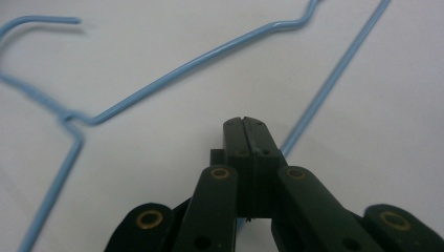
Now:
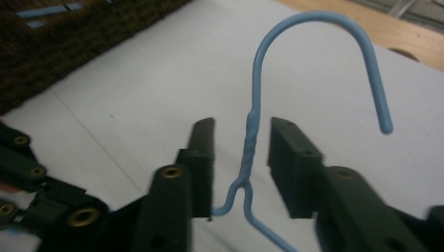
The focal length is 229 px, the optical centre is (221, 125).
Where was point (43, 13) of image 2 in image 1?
out of view
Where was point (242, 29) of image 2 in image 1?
out of view
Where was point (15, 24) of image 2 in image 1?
out of view
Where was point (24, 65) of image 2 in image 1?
out of view
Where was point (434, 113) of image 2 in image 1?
out of view
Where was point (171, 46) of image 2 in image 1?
out of view
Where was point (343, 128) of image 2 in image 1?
[367, 89]
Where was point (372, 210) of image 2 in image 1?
on the gripper
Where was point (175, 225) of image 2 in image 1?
on the gripper
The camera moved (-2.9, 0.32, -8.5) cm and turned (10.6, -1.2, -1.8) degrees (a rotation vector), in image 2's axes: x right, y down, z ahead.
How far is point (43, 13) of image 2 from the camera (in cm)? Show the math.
In image 1: out of view, so can't triangulate
Depth ~ 21.6 cm
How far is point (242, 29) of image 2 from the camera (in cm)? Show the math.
In image 1: out of view, so can't triangulate
Depth ~ 29.8 cm
